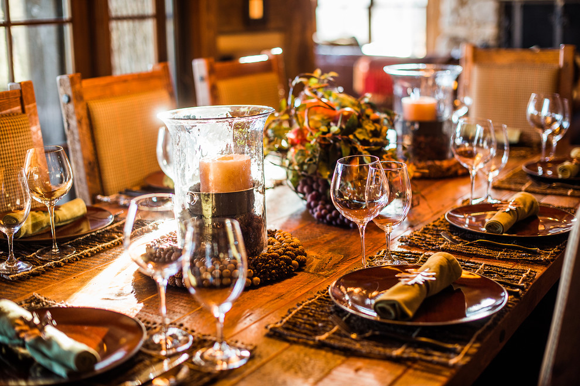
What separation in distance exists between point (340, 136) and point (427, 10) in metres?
6.45

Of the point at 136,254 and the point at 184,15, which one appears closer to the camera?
the point at 136,254

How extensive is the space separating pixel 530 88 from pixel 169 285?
76.6 inches

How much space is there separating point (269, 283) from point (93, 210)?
0.63m

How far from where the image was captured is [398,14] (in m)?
7.67

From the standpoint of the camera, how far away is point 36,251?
1286 mm

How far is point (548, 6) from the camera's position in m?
6.24

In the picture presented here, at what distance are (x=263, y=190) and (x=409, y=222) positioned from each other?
45 centimetres

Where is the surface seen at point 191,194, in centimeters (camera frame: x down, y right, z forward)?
(0, -19, 115)

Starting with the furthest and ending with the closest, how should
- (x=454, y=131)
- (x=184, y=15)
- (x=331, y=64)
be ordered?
(x=331, y=64)
(x=184, y=15)
(x=454, y=131)

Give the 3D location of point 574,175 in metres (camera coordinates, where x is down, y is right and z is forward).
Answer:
(-0.05, 0.85, 1.80)

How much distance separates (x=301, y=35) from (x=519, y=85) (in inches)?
91.5

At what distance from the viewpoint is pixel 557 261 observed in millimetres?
1219

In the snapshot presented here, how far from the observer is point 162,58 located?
3.51 meters

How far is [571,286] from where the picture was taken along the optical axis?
88 cm

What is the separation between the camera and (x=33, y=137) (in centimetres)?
165

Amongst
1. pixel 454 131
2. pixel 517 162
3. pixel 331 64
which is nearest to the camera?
pixel 454 131

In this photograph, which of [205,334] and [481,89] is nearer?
[205,334]

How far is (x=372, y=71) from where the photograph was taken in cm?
564

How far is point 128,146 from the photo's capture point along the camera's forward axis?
6.59ft

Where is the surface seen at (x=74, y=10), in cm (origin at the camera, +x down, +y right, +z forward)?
(-87, -103, 288)

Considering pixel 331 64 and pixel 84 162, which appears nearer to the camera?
pixel 84 162

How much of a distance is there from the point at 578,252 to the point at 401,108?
47.4 inches
